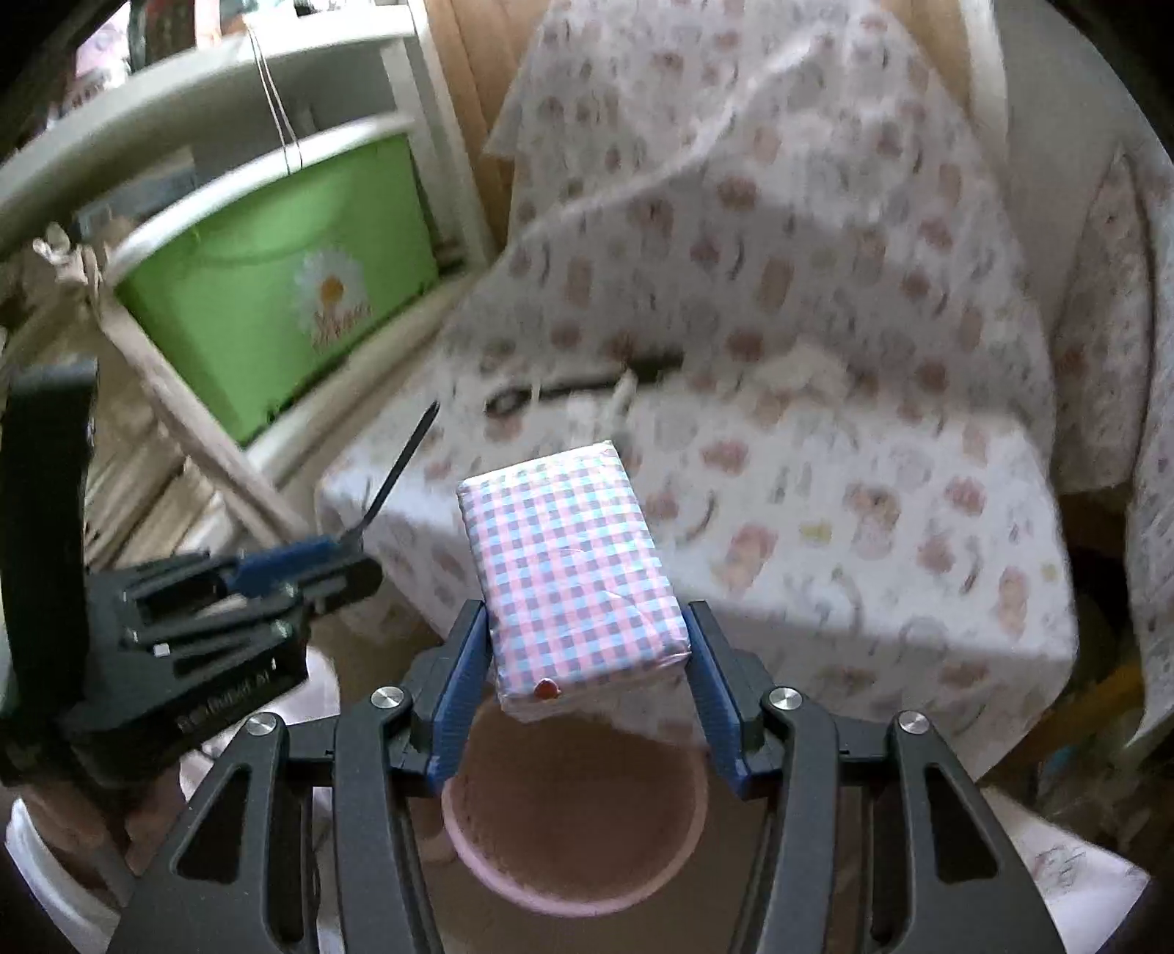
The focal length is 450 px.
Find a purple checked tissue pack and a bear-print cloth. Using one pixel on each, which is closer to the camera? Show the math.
Purple checked tissue pack: at (585, 614), depth ≈ 10.7 cm
Bear-print cloth: at (874, 541), depth ≈ 21.2 cm
Compare the depths: 10.7 < 21.2
Closer: purple checked tissue pack
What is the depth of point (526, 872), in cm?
32.0
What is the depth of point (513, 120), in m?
0.42
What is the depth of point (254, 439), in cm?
40.5
